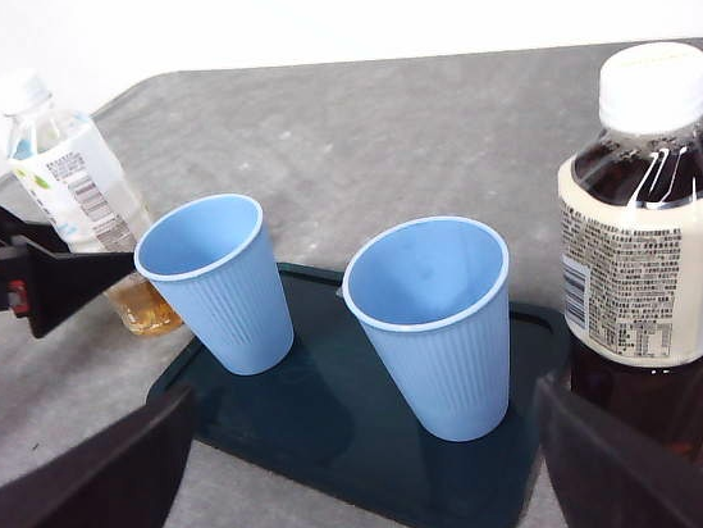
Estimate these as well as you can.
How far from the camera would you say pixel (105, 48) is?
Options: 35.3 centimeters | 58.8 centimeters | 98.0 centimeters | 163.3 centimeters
98.0 centimeters

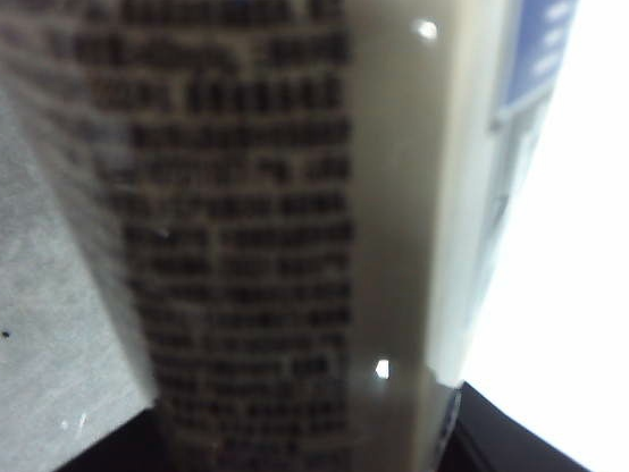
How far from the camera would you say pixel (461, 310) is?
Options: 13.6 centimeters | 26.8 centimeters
26.8 centimeters

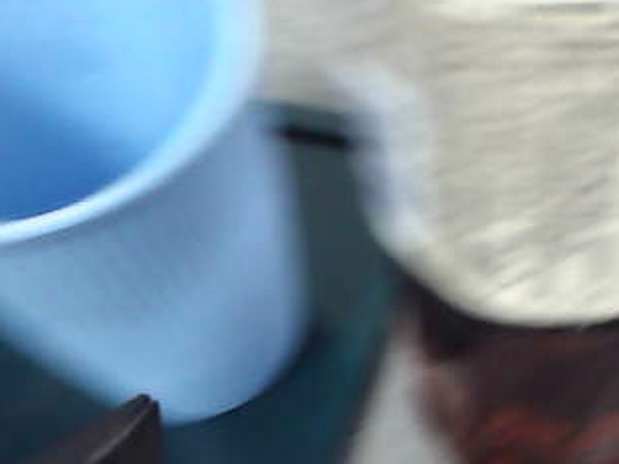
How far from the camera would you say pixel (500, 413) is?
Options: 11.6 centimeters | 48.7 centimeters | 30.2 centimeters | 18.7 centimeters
18.7 centimeters

